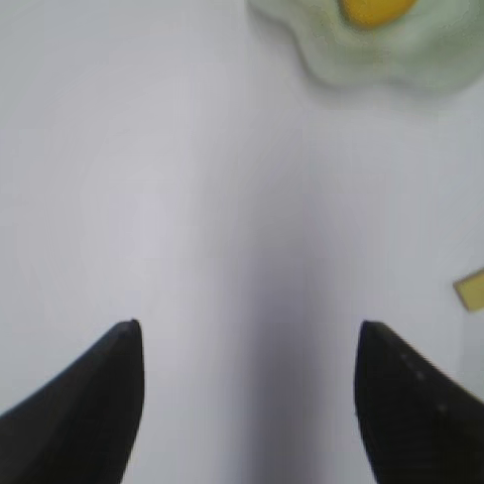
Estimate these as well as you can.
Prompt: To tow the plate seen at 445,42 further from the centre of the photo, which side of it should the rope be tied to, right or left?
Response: right

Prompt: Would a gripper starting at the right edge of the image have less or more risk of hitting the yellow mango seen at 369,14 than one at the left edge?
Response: more

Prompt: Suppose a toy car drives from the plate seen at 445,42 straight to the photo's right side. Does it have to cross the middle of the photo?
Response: no

